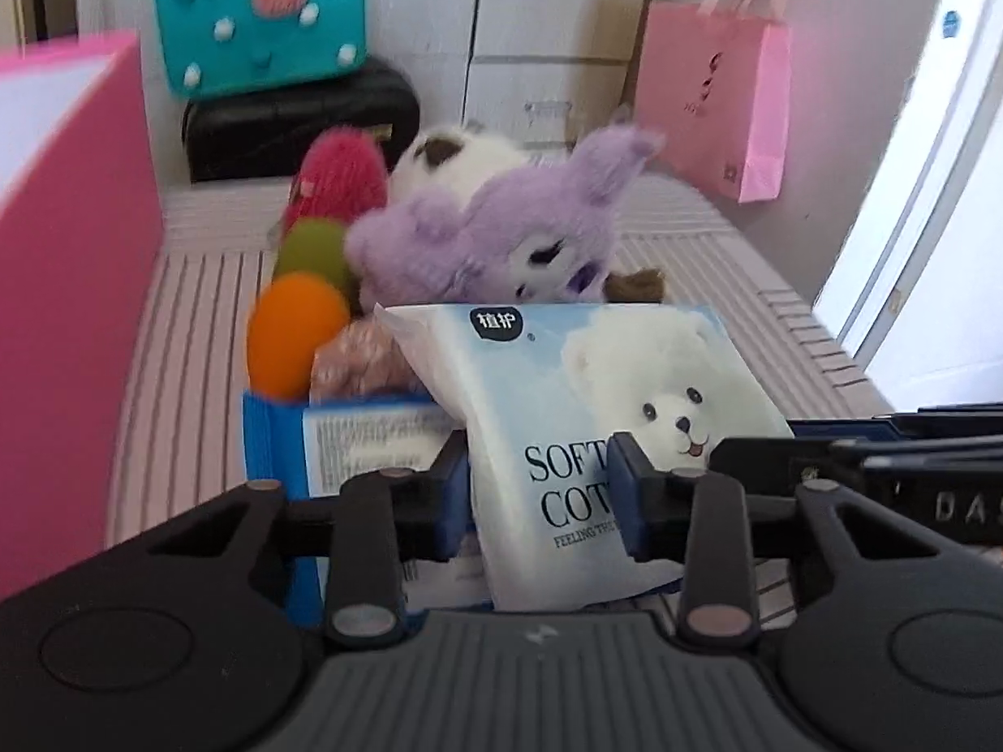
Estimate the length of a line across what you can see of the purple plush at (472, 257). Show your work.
Physical span ≈ 9.9 cm
Edge pixels: (360, 295), (617, 209)
Span in pixels = √((617 - 360)² + (295 - 209)²) = 271 px
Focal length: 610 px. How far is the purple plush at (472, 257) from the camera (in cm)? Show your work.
Depth = focal length × physical span / span in pixels = 610 × 9.9 / 271 = 22.3 cm
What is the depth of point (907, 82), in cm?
58.9
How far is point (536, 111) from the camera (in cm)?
117.1
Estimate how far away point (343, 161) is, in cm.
27.4
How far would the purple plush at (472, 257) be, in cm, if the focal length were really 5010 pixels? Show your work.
Depth = focal length × physical span / span in pixels = 5010 × 9.9 / 271 = 183.0 cm
